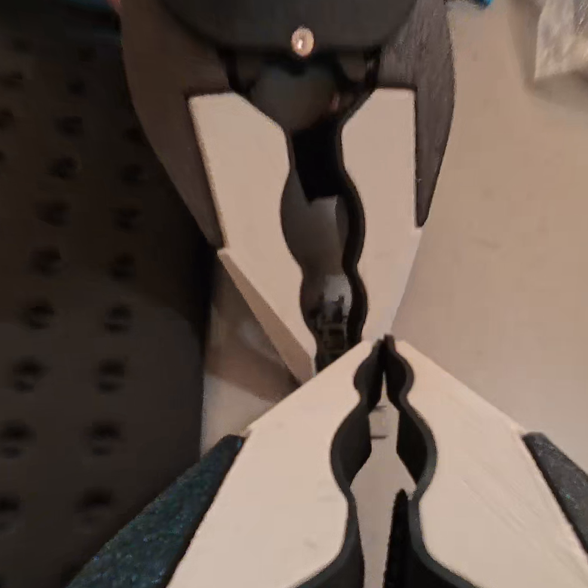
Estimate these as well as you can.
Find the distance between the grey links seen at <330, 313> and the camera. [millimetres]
211 mm
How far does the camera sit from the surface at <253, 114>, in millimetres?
155 mm
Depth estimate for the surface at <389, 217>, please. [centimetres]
16.2 cm
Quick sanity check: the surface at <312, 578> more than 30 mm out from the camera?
yes
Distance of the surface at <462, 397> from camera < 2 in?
no
